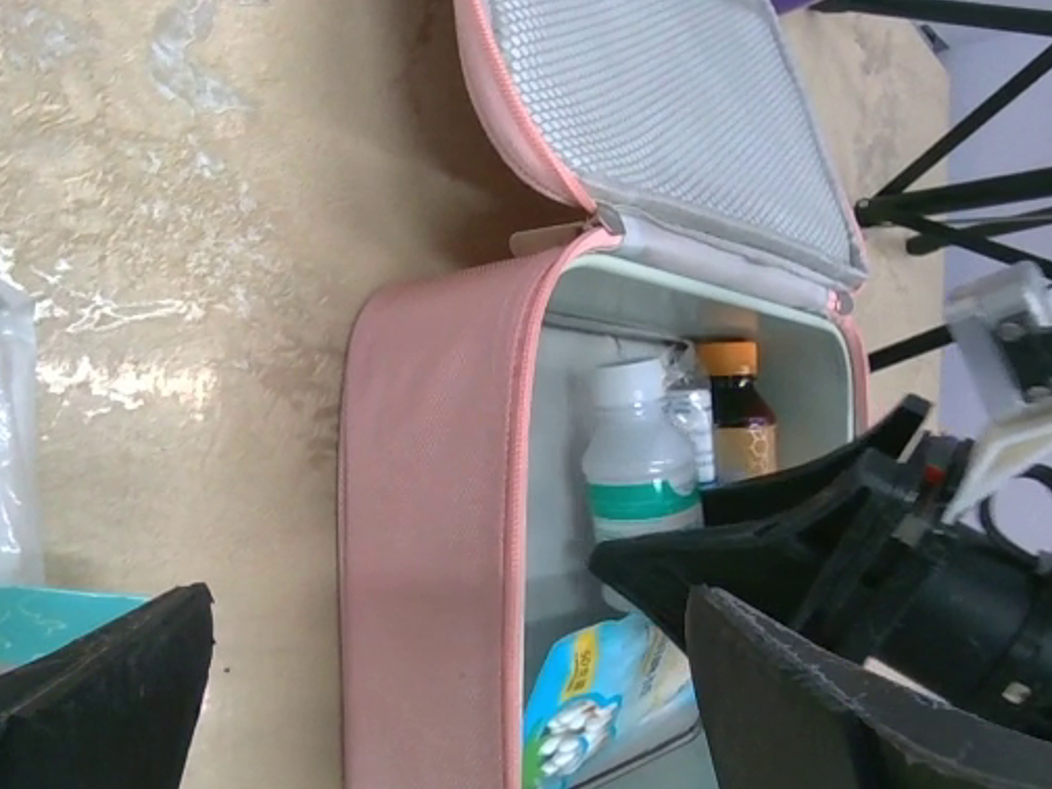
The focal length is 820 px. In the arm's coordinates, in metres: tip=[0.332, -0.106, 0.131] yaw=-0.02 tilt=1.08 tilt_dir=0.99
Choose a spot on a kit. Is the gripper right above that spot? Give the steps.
Kit: at (633, 84)
Going straight down, the gripper lands at: (163, 552)
Offset right in the picture ~ 0.137 m
Offset up in the picture ~ 0.160 m
Picture right, in the arm's axes = (cos(yaw), sin(yaw)) = (cos(-0.02), sin(-0.02)) = (1.000, -0.020)
Picture up, in the arm's axes = (-sin(yaw), cos(yaw)) = (0.020, 1.000)
Move = offset right * picture right + offset up * picture up = 0.137 * (1.000, -0.020) + 0.160 * (0.020, 1.000) = (0.140, 0.157) m
Goal = tip + move = (0.332, -0.106) + (0.140, 0.157) = (0.472, 0.051) m
Distance to move = sqrt(0.140**2 + 0.157**2) = 0.210 m
Lined up (within 0.02 m)? 0.210 >= 0.02, so no
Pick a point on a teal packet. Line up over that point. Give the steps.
Teal packet: at (610, 698)
Going straight down, the gripper lands at: (163, 552)
Offset right in the picture ~ 0.181 m
Offset up in the picture ~ -0.072 m
Picture right, in the arm's axes = (cos(yaw), sin(yaw)) = (cos(-0.02), sin(-0.02)) = (1.000, -0.020)
Picture up, in the arm's axes = (-sin(yaw), cos(yaw)) = (0.020, 1.000)
Move = offset right * picture right + offset up * picture up = 0.181 * (1.000, -0.020) + (-0.072) * (0.020, 1.000) = (0.180, -0.076) m
Goal = tip + move = (0.332, -0.106) + (0.180, -0.076) = (0.512, -0.182) m
Distance to move = sqrt(0.180**2 + (-0.076)**2) = 0.195 m
Lined up to begin with (within 0.02 m)? 0.195 >= 0.02, so no
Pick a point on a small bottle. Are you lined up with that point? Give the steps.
Small bottle: at (744, 418)
Going straight down, the gripper lands at: (163, 552)
Offset right in the picture ~ 0.267 m
Offset up in the picture ~ 0.050 m
Picture right, in the arm's axes = (cos(yaw), sin(yaw)) = (cos(-0.02), sin(-0.02)) = (1.000, -0.020)
Picture up, in the arm's axes = (-sin(yaw), cos(yaw)) = (0.020, 1.000)
Move = offset right * picture right + offset up * picture up = 0.267 * (1.000, -0.020) + 0.050 * (0.020, 1.000) = (0.268, 0.045) m
Goal = tip + move = (0.332, -0.106) + (0.268, 0.045) = (0.600, -0.061) m
Distance to move = sqrt(0.268**2 + 0.045**2) = 0.272 m
Lined up (within 0.02 m)? 0.272 >= 0.02, so no
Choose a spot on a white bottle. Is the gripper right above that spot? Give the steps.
White bottle: at (637, 464)
Going straight down, the gripper lands at: (163, 552)
Offset right in the picture ~ 0.182 m
Offset up in the picture ~ 0.027 m
Picture right, in the arm's axes = (cos(yaw), sin(yaw)) = (cos(-0.02), sin(-0.02)) = (1.000, -0.020)
Picture up, in the arm's axes = (-sin(yaw), cos(yaw)) = (0.020, 1.000)
Move = offset right * picture right + offset up * picture up = 0.182 * (1.000, -0.020) + 0.027 * (0.020, 1.000) = (0.183, 0.023) m
Goal = tip + move = (0.332, -0.106) + (0.183, 0.023) = (0.515, -0.083) m
Distance to move = sqrt(0.183**2 + 0.023**2) = 0.184 m
Lined up (within 0.02 m)? 0.184 >= 0.02, so no
